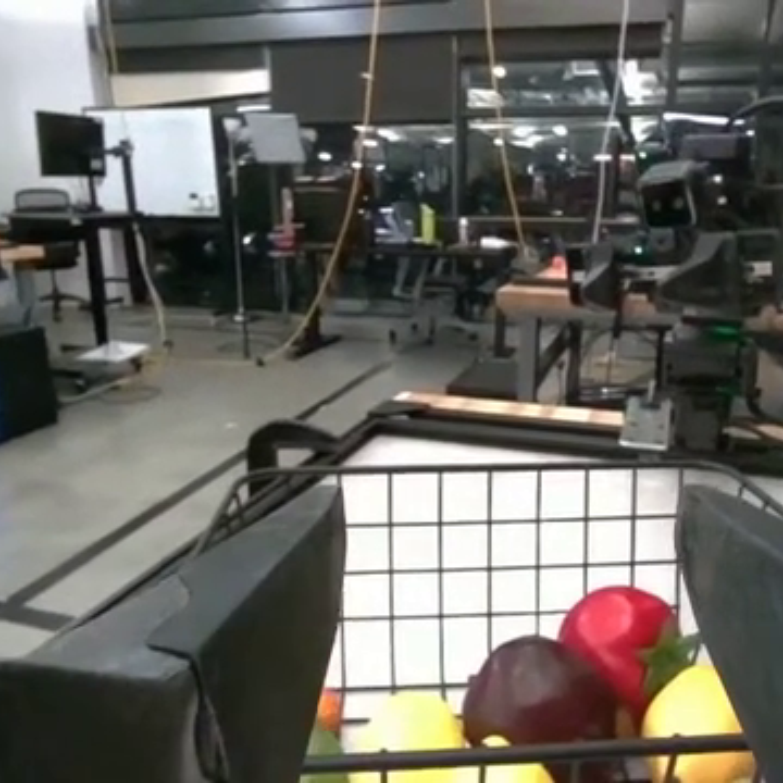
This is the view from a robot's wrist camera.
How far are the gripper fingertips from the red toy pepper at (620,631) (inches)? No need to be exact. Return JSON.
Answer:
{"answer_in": 11}
